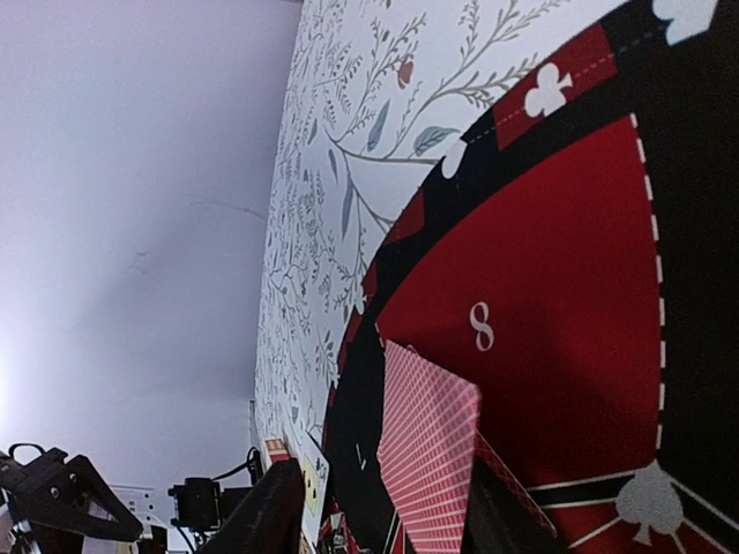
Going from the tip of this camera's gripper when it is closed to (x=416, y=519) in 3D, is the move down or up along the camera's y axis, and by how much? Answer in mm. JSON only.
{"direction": "down", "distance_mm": 34}

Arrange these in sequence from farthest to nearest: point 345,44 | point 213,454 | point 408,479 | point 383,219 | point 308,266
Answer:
point 213,454 > point 308,266 > point 345,44 > point 383,219 > point 408,479

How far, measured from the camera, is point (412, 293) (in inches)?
5.68

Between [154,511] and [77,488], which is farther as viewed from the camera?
[154,511]

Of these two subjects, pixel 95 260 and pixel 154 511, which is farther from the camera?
pixel 95 260

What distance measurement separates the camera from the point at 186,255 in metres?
0.588

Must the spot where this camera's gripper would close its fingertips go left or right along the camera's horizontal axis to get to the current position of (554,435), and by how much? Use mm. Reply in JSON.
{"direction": "right", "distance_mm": 40}

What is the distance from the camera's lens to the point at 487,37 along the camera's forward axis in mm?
107

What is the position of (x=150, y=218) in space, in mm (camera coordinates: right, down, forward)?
(-344, -87, 545)

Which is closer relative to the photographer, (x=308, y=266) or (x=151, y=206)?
(x=308, y=266)

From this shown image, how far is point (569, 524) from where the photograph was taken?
0.069 m

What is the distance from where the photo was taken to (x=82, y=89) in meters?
0.428

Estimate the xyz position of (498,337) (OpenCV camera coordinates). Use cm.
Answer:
(3.3, 1.7, 10.0)

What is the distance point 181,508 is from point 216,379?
26.8 centimetres

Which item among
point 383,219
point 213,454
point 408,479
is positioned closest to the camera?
point 408,479

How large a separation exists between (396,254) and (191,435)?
0.759 metres

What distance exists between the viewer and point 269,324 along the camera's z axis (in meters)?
0.490

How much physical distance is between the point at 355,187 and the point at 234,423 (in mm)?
687

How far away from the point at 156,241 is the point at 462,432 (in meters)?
0.601

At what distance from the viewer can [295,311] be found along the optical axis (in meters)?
0.348

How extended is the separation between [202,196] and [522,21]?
56.4 cm

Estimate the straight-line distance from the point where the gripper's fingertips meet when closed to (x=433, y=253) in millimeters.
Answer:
73

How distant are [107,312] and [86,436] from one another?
0.319 m

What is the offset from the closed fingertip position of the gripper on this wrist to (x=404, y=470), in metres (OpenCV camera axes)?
(0.011, 0.020, 0.039)

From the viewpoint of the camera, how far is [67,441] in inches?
24.16

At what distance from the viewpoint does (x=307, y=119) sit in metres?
0.344

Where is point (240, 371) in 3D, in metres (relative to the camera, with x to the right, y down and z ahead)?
(-0.246, 0.182, 0.700)
